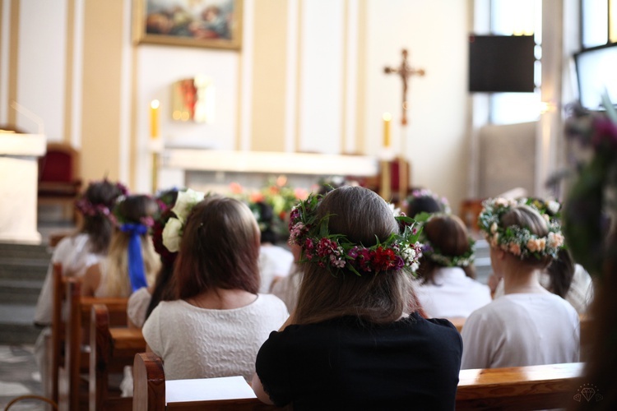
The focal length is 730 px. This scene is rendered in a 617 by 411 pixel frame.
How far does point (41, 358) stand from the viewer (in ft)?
14.4

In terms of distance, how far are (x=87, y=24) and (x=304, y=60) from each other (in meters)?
3.25

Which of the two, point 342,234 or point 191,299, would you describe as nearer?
point 342,234

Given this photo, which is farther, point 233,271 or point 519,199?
point 519,199

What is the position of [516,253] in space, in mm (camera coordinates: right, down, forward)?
(705, 163, 2482)

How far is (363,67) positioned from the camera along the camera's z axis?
11680mm

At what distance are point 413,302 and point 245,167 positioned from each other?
23.2ft

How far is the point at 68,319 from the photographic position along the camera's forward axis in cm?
330

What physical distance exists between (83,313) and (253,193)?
12.5ft

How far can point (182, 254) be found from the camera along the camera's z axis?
2.30 meters

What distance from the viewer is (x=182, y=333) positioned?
2154 mm

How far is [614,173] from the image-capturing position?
0.77m

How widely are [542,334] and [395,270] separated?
37.8 inches

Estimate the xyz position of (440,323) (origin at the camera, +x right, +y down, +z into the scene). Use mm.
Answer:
(294, 263, 1627)

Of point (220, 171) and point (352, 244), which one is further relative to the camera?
point (220, 171)

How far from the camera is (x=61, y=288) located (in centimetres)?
381

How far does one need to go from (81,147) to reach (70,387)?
25.1ft

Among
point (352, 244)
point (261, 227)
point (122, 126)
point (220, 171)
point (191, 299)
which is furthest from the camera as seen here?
point (122, 126)

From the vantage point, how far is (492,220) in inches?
103

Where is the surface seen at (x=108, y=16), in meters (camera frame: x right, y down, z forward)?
(-2.89, -2.73, 10.54)

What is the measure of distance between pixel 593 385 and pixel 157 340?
1.58 m

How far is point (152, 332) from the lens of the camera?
218cm

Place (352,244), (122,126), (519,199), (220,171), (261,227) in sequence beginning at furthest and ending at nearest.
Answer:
(122,126)
(220,171)
(261,227)
(519,199)
(352,244)
